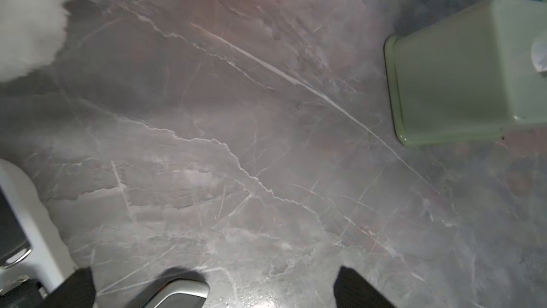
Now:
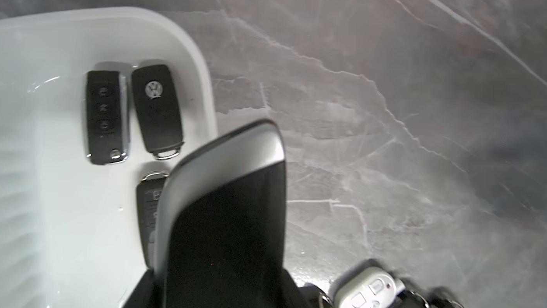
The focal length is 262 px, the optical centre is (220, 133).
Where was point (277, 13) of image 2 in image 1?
[124, 90]
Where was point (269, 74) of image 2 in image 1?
[119, 151]
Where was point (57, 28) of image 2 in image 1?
out of view
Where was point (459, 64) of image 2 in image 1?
[297, 118]
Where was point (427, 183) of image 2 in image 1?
[285, 229]
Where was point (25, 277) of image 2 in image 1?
out of view
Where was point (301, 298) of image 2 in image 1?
on the gripper
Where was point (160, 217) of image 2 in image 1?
moved
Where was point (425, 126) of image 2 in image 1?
[277, 177]
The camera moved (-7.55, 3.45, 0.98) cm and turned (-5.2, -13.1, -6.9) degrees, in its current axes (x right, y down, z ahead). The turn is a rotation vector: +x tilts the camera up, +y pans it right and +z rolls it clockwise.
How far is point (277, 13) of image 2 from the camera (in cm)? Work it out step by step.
Same point in image 1: (124, 90)
Lens distortion: small, but non-square pixels can throw off triangulation
Depth by eye: about 23.0 cm
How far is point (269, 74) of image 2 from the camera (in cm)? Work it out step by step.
Same point in image 1: (119, 151)
Lens distortion: small
Corrected for the turn = (119, 151) rotated by (5.2, 13.1, 6.9) degrees = (183, 119)
Parallax in x = 183 - 269 = -86 px
Pixels from centre = 183 - 220 = -37 px
Depth = (focal length * move right - pixels from centre * move ahead) / parallax = (262 * (-7.55) - (-37) * 0.98) / (-86) = (-1978.1 - (-36.26)) / (-86) = -1941.84 / (-86) = 22.6 cm
